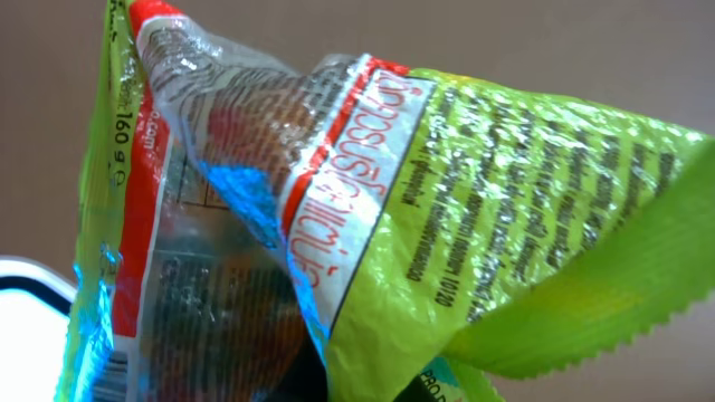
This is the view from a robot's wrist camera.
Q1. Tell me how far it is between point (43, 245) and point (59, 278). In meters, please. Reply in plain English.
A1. The straight-line distance between point (43, 245) and point (59, 278) is 0.064 meters.

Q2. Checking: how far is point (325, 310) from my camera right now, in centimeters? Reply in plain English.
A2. Point (325, 310) lies at roughly 6.0 centimeters from the camera.

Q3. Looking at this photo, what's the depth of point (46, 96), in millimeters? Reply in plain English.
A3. The camera is separated from point (46, 96) by 174 millimeters.

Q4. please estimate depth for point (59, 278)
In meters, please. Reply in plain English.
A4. The z-distance from the camera to point (59, 278) is 0.155 meters.

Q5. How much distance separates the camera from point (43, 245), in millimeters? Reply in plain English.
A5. In this image, the depth of point (43, 245) is roughly 199 millimeters.

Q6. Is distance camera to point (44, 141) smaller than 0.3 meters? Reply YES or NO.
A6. YES

